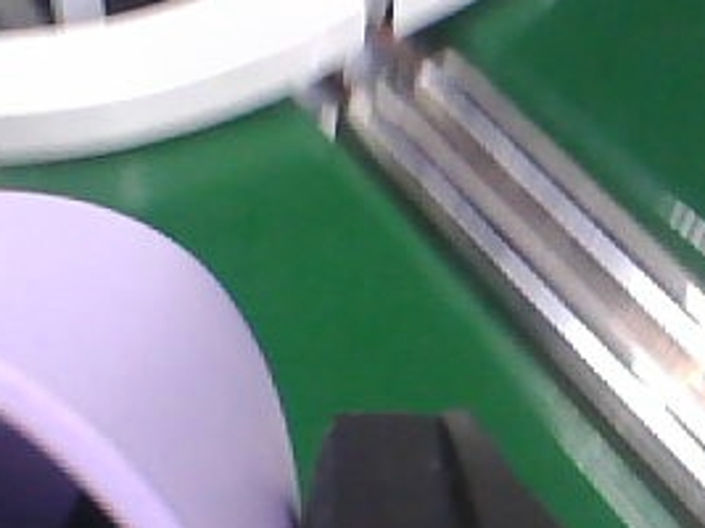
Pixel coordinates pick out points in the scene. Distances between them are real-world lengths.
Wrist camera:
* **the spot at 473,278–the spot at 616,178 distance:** 83 mm
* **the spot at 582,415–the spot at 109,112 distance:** 230 mm
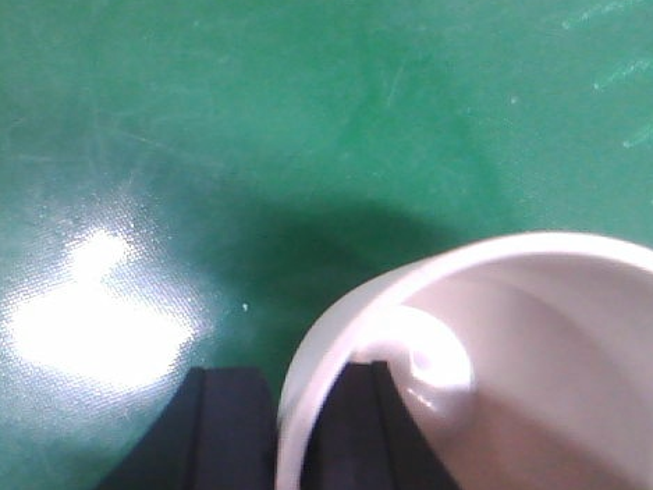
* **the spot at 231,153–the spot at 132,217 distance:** 34 mm
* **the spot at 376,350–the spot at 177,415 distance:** 95 mm
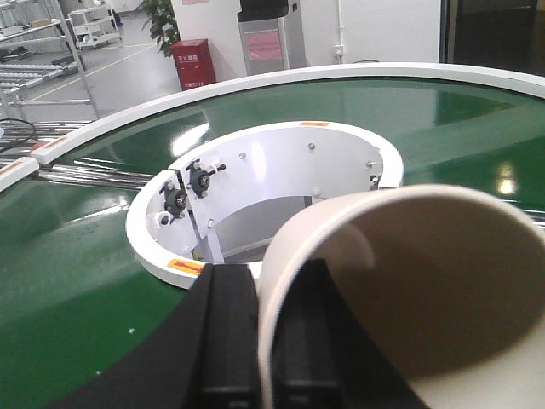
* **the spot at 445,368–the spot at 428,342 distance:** 13 mm
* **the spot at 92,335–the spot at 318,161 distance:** 722 mm
